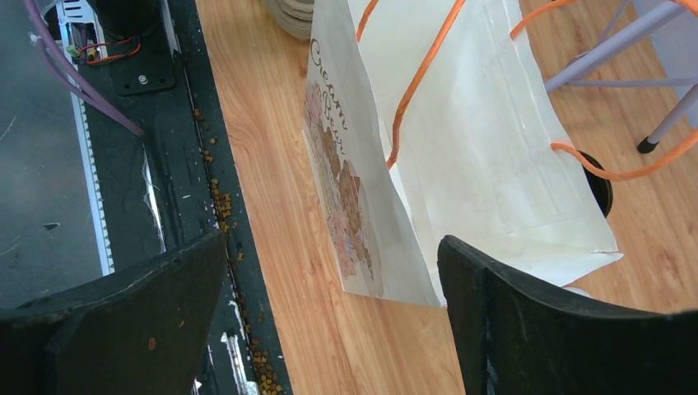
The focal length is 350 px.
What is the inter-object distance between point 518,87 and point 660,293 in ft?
1.566

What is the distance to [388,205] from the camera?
0.191 metres

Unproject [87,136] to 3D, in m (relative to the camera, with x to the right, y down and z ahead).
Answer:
(-0.302, -0.069, 0.409)

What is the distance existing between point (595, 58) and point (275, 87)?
14.49 inches

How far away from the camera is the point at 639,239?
1.661ft

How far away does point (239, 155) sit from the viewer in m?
0.436

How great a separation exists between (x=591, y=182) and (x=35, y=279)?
618mm

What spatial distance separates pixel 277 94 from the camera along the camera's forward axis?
46.1cm

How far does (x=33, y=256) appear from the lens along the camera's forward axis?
0.374m

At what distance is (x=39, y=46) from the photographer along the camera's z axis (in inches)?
16.35

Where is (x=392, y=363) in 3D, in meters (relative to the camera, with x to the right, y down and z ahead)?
(0.055, 0.198, 0.414)

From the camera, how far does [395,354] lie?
0.417 meters

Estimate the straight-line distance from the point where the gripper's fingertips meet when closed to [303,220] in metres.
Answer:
0.287

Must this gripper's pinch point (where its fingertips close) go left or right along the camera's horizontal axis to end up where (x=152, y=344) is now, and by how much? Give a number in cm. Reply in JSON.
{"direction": "left", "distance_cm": 4.5}

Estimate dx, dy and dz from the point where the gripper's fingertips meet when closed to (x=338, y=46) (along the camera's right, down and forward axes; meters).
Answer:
(0.002, -0.112, 0.073)

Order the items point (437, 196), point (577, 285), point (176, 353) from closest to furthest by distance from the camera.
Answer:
point (176, 353), point (437, 196), point (577, 285)

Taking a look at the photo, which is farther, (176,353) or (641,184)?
(641,184)

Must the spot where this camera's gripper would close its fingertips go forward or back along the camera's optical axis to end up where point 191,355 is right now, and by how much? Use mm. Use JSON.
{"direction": "back", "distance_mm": 34}

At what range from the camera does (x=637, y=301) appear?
484mm

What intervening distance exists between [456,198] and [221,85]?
32.1 cm

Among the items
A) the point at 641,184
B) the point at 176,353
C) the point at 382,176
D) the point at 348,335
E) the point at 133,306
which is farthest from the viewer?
the point at 641,184

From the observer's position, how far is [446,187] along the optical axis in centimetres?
35.1

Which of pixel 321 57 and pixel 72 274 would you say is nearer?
pixel 321 57

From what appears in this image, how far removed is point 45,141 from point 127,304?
442 millimetres

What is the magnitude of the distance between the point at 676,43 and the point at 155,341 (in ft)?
2.621

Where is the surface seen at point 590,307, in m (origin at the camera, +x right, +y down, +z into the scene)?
(0.048, 0.022, 0.069)

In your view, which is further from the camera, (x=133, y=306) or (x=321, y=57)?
(x=321, y=57)
